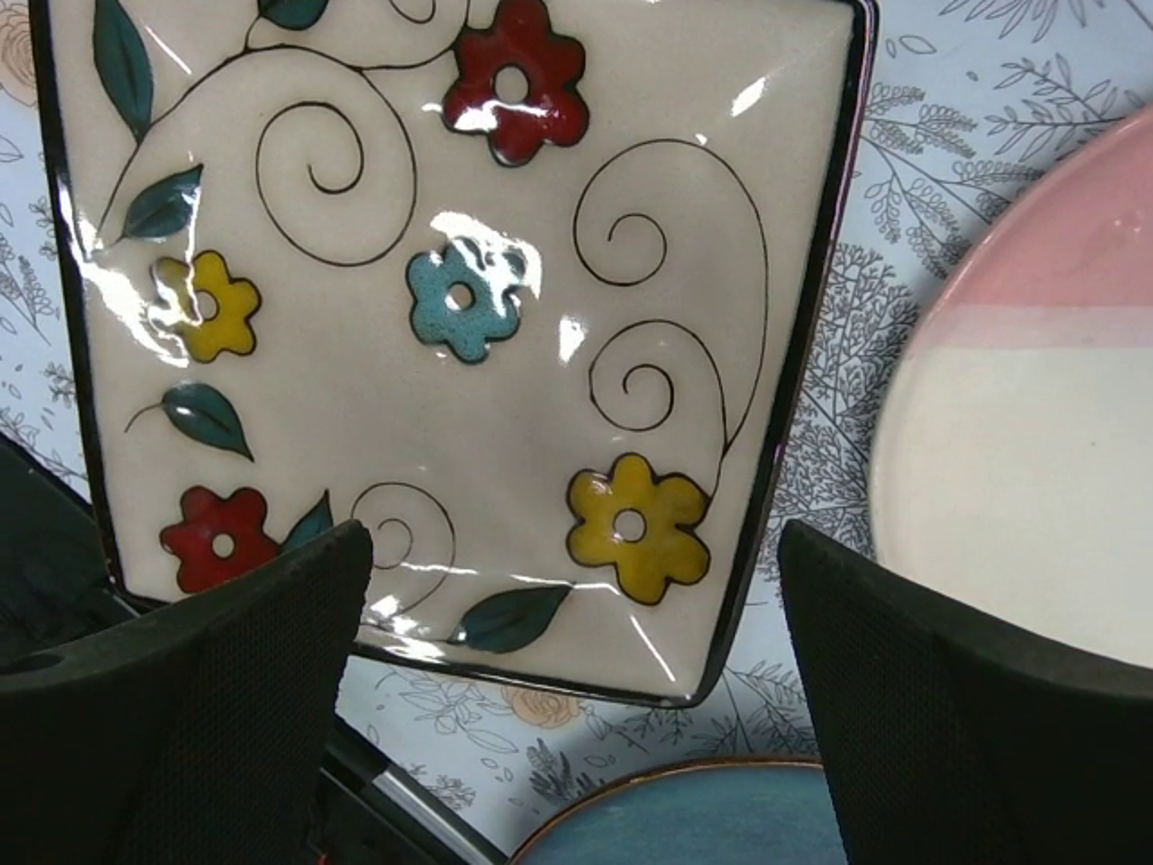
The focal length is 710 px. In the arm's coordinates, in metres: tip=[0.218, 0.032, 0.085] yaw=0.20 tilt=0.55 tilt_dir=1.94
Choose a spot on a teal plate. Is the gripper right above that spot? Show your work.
Teal plate: pixel (743, 811)
Spot straight below the gripper: (597, 432)
Error right in the picture ≈ 0.053 m
Error up in the picture ≈ -0.138 m
Picture right, in the arm's axes = (cos(yaw), sin(yaw)) = (cos(0.20), sin(0.20)) = (0.980, 0.199)
Picture up, in the arm's axes = (-sin(yaw), cos(yaw)) = (-0.199, 0.980)
Move = error right * picture right + error up * picture up = 0.053 * (0.980, 0.199) + (-0.138) * (-0.199, 0.980) = (0.079, -0.125) m
Target = tip + move = (0.218, 0.032) + (0.079, -0.125) = (0.297, -0.093) m
Length of the move = sqrt(0.079^2 + (-0.125)^2) = 0.148 m
Lined up (within 0.02 m)? 0.148 >= 0.02, so no
